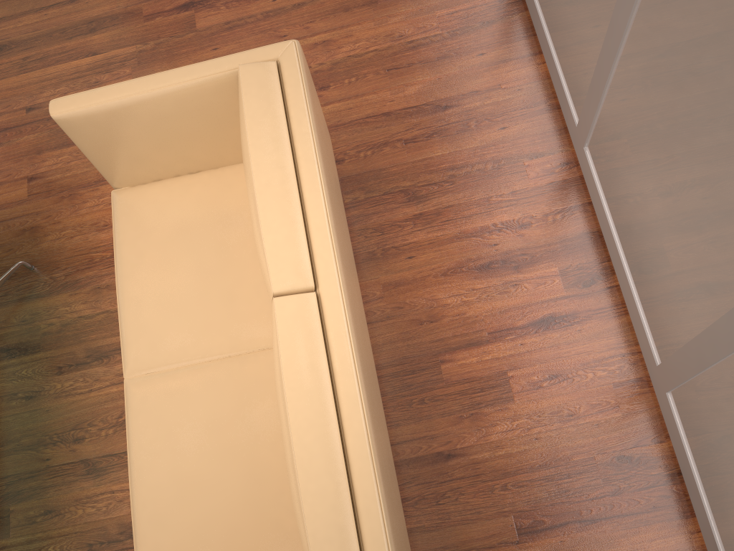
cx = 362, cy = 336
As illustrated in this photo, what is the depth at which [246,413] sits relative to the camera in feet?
6.91

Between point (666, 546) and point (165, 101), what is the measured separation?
7.49 ft

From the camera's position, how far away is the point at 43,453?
261cm

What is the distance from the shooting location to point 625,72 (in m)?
2.01

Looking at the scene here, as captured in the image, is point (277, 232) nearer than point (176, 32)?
Yes

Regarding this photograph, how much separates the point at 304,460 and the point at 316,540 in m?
0.20

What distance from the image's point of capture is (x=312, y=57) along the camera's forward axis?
299cm

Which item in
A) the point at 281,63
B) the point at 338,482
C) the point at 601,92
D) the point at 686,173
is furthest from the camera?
the point at 601,92

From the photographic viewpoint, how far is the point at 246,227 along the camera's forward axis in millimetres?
2313

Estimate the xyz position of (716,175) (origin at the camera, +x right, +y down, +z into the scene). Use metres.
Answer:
(0.90, -0.41, 1.61)

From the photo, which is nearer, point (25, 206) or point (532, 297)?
point (532, 297)

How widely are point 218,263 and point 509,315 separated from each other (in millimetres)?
1136

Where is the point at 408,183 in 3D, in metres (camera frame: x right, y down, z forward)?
(0.20, -0.66, 2.73)

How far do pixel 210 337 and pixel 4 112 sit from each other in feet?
6.28

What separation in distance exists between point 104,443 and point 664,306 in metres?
2.18

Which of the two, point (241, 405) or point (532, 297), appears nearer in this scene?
point (241, 405)

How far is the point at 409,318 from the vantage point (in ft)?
8.40

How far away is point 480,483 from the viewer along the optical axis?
2.34m

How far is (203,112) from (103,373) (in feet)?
3.90

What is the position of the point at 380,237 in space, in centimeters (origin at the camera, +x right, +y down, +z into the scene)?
(8, -42, 268)

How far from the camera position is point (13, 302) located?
2826 millimetres

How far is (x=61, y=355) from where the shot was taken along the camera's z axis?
272 cm

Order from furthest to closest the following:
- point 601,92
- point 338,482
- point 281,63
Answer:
point 601,92, point 281,63, point 338,482
